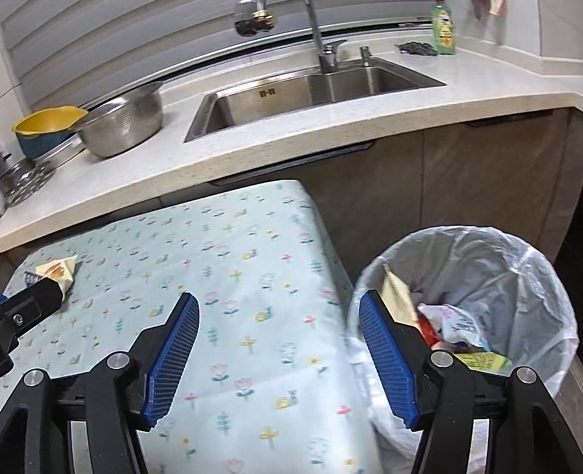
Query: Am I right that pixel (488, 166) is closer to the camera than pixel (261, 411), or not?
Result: no
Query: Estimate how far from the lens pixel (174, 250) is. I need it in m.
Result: about 0.424 m
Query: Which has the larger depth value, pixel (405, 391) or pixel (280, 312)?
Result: pixel (280, 312)
